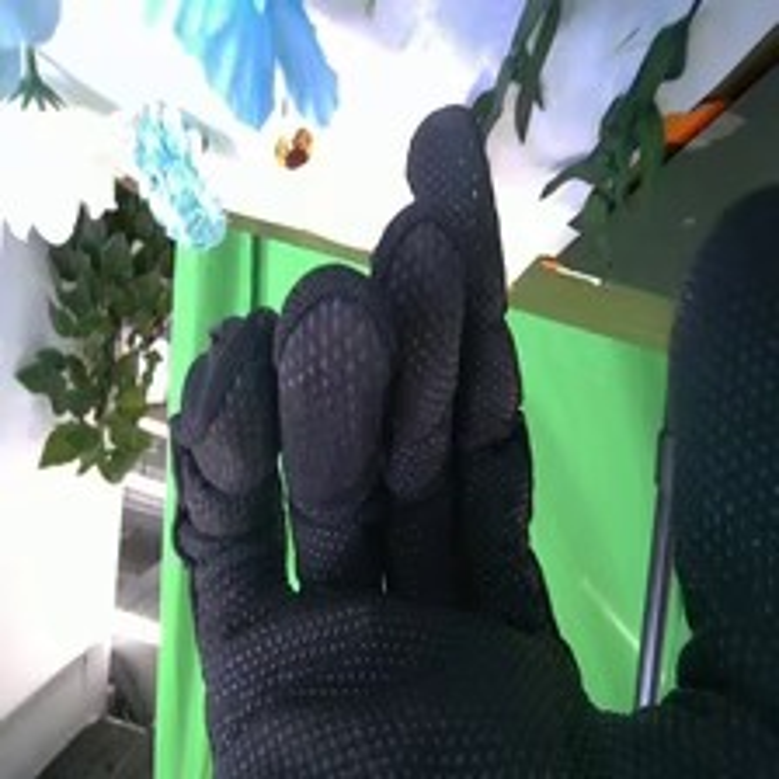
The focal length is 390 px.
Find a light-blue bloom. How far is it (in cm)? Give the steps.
Pixel: (175, 175)
Edges: (145, 194), (198, 167)
Apparent size = sqrt((198 - 145)^2 + (194 - 167)^2) = 59 px
Real size: about 2.6 cm
Depth = focal length * real size / apparent size = 390 * 2.6 / 59 = 17.2 cm
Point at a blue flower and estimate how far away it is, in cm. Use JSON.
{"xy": [262, 57], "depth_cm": 7.4}
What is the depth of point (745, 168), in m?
0.11
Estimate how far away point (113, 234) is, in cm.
246.9
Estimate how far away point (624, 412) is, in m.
1.14
